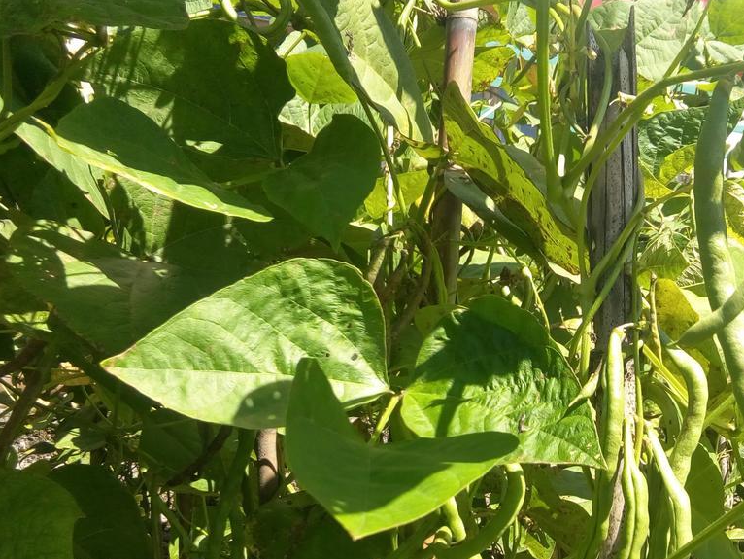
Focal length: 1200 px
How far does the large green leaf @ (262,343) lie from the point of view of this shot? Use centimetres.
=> 44.5 centimetres, roughly.
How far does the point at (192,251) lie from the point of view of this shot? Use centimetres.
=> 54.9 centimetres, roughly.
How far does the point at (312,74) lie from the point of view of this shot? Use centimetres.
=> 59.9 centimetres, roughly.
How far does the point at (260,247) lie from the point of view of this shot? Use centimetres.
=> 56.2 centimetres, roughly.
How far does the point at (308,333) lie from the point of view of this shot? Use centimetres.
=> 46.1 centimetres, roughly.
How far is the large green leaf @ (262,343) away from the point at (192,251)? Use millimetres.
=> I get 127 millimetres.
